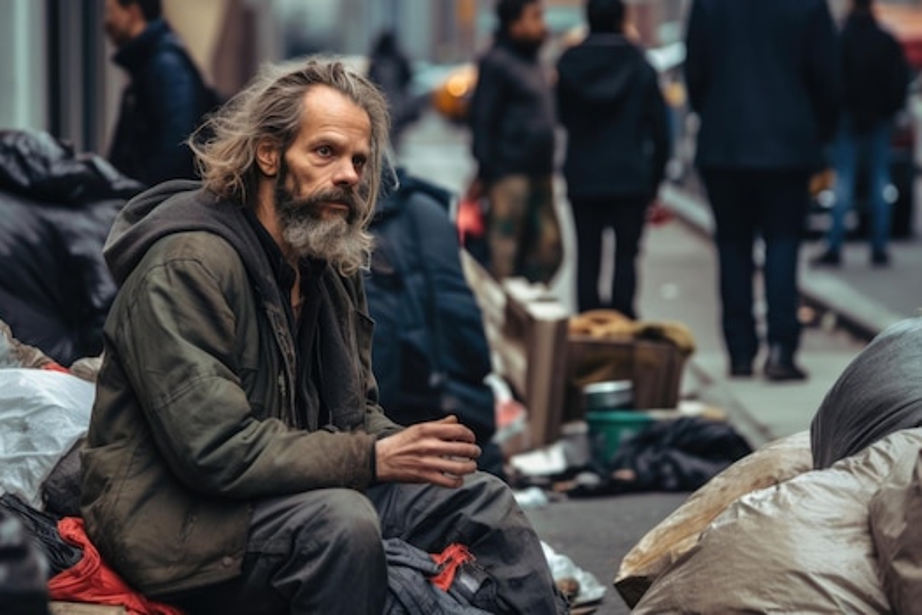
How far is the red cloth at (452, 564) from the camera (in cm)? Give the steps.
Edge pixels: (464, 545), (434, 585)
Real size ≈ 10.3 cm
Size in the image = √((464 − 434)² + (585 − 545)²) = 50 px
Focal length ≈ 3700 px
Depth = focal length × real size ÷ size in the image = 3700 × 10.3 ÷ 50 = 762.2 cm
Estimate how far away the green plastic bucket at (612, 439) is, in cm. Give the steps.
Edge pixels: (585, 421), (655, 421)
Real size ≈ 25.6 cm
Size in the image = 655 − 585 = 70 px
Depth = focal length × real size ÷ size in the image = 3700 × 25.6 ÷ 70 = 1353.1 cm
